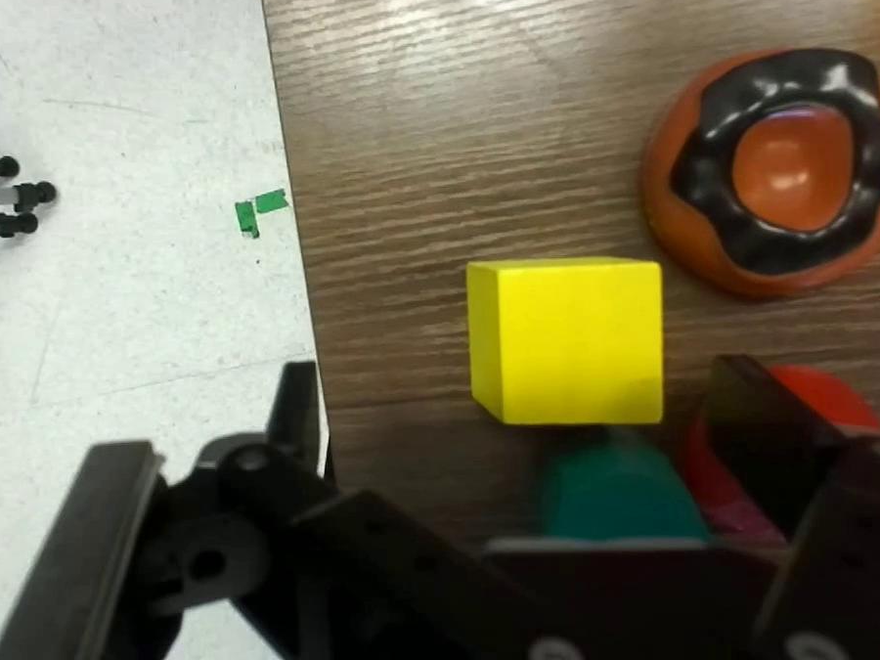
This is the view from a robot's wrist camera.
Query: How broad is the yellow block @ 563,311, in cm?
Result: 5.0 centimeters
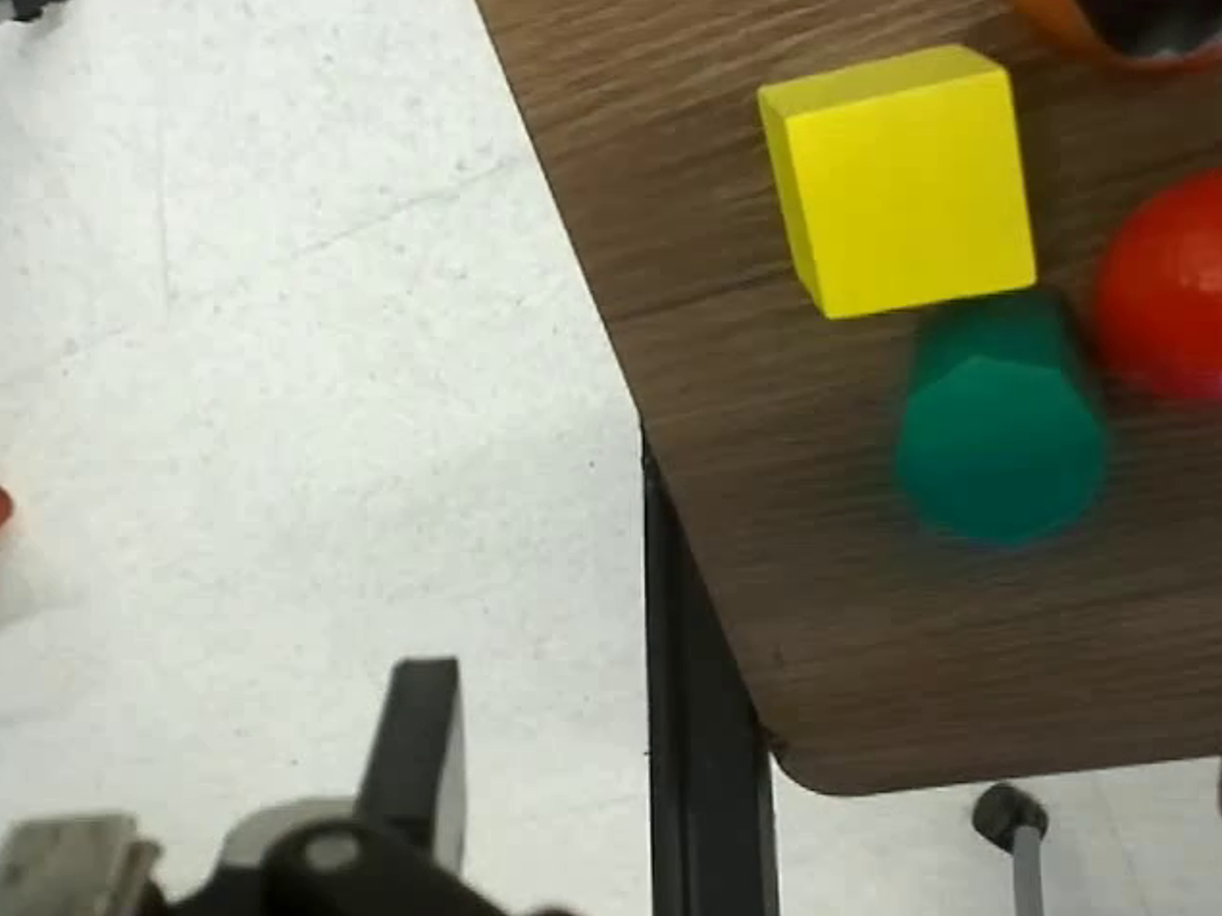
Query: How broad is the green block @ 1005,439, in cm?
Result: 3.6 centimeters
